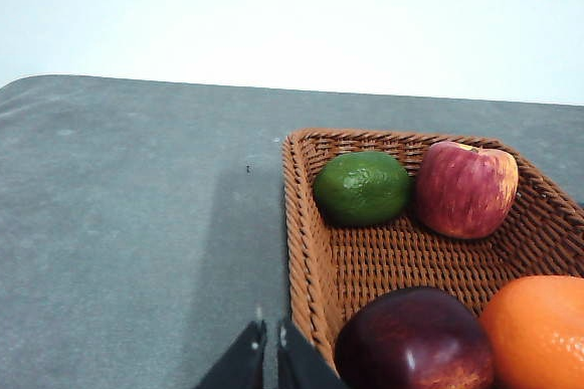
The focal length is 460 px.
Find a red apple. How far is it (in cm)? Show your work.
Position in the image: (466, 183)
Edges: (456, 237), (472, 146)
Apparent size = √((472 - 456)² + (237 - 146)²) = 92 px
Actual size ≈ 6.7 cm
Depth = focal length × actual size / apparent size = 460 × 6.7 / 92 = 33.5 cm
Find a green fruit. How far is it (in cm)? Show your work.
Position in the image: (361, 188)
Edges: (362, 152), (362, 225)
Apparent size = 225 - 152 = 73 px
Actual size ≈ 5.6 cm
Depth = focal length × actual size / apparent size = 460 × 5.6 / 73 = 35.3 cm
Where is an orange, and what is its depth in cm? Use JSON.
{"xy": [534, 319], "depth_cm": 21.2}
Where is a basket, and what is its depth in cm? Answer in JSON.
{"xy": [341, 268], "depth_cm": 32.0}
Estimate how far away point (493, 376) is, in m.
0.198
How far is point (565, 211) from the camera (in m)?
0.308
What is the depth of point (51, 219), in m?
0.371
